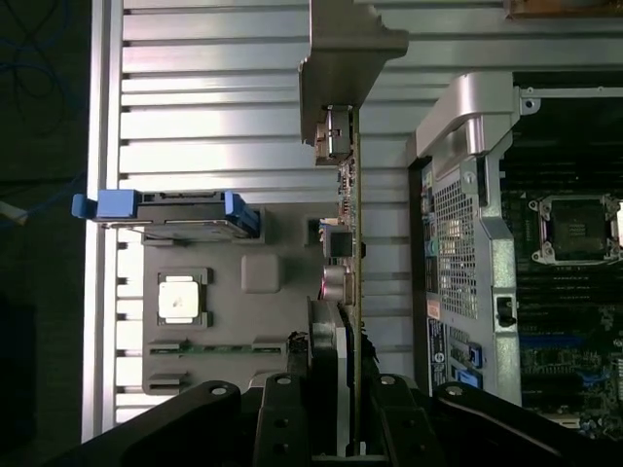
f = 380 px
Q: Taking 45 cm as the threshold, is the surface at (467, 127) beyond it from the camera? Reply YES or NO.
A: NO.
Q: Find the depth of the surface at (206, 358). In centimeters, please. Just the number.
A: 41.5
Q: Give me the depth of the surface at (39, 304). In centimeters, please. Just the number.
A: 129.0
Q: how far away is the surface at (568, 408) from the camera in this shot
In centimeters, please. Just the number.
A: 39.6
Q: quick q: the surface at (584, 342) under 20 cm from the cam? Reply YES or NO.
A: NO.
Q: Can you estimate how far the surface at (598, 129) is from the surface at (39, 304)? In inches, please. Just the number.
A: 61.0
